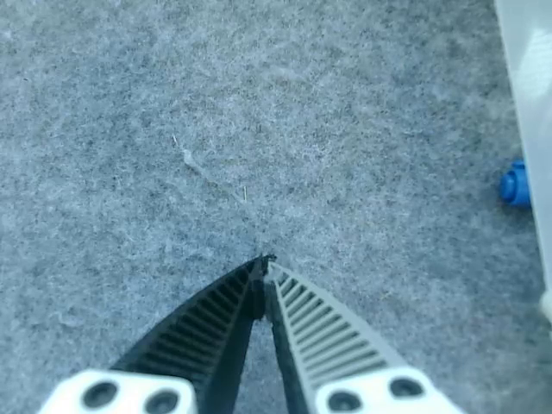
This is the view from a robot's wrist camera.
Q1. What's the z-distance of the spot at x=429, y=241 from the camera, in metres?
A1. 0.136 m

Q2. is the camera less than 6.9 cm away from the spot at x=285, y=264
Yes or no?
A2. No

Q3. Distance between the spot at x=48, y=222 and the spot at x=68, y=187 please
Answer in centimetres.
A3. 1.6 cm

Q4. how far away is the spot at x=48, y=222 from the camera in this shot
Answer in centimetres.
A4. 16.3 cm

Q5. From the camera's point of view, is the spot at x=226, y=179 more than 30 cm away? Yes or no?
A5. No

